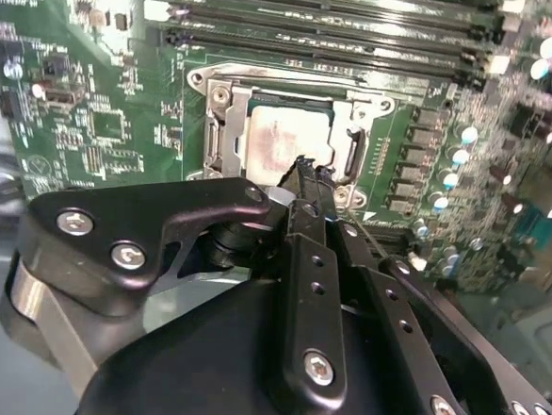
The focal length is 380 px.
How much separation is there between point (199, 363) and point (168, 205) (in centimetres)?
4.0

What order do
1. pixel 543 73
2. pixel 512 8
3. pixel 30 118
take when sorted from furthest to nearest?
pixel 30 118
pixel 543 73
pixel 512 8

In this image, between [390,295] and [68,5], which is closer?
[390,295]

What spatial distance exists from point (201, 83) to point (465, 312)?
0.687 feet

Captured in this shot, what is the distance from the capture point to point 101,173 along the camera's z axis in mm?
206

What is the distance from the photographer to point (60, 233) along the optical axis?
0.217 feet

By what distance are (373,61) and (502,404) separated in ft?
0.483

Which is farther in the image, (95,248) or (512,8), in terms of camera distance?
(512,8)

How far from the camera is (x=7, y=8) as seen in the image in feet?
0.541

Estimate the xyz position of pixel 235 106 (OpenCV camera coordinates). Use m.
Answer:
(-0.019, -0.049, 0.180)

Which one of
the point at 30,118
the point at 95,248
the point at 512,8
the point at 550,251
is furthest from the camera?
the point at 550,251

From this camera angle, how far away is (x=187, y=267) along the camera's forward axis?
0.101m

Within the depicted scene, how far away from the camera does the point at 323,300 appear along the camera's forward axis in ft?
0.258

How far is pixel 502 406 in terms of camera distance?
0.254ft

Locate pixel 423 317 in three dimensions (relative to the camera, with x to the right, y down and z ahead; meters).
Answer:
(0.041, 0.030, 0.103)

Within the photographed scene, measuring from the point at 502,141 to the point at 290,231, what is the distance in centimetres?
15.3

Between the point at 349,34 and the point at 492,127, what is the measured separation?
0.301 ft

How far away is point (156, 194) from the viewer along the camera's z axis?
0.089 metres

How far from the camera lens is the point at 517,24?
155 millimetres

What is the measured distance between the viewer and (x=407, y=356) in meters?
0.072

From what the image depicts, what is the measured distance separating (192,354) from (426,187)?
0.598ft

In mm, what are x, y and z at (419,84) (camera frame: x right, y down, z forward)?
(71, -60, 181)

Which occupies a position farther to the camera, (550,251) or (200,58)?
(550,251)
